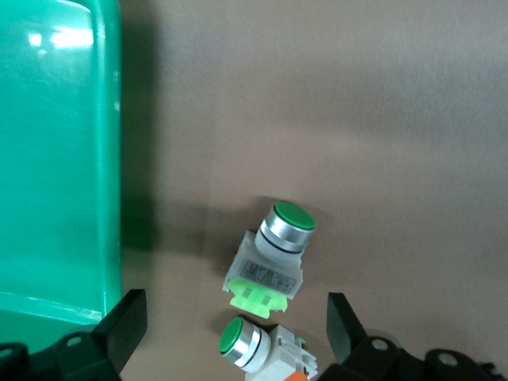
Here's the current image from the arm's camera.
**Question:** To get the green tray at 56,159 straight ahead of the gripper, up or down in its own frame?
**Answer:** up

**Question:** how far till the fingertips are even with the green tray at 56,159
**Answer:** 2.1 cm

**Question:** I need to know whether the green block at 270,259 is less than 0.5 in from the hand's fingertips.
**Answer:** nope

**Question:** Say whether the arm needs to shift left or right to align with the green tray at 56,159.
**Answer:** left

